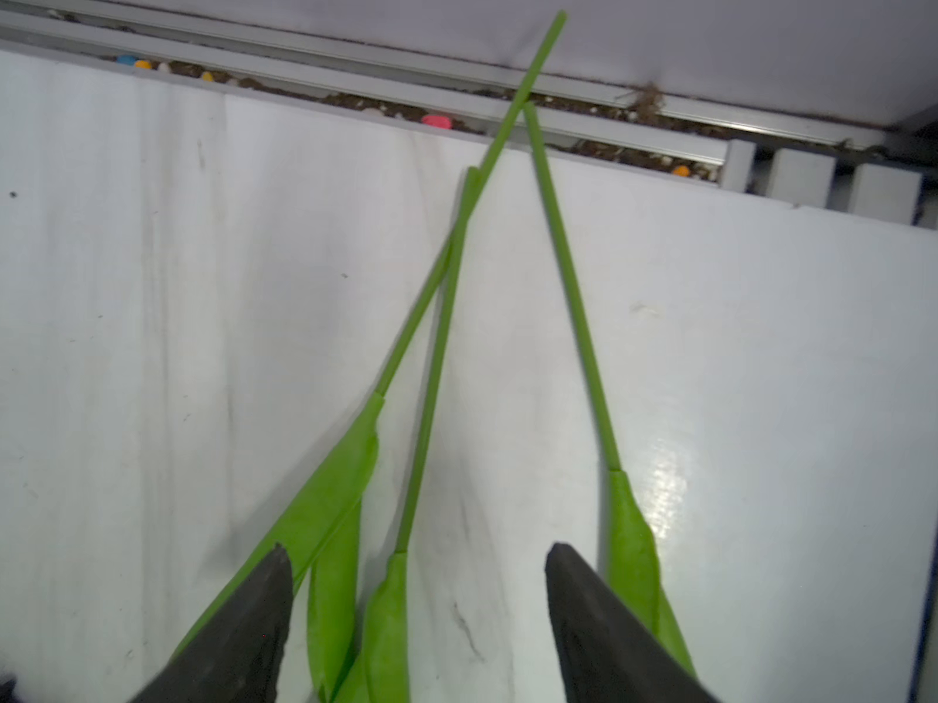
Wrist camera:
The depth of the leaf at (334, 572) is 0.15 meters.
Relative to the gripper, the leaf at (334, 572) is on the left.
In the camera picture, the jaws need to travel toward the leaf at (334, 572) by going down.
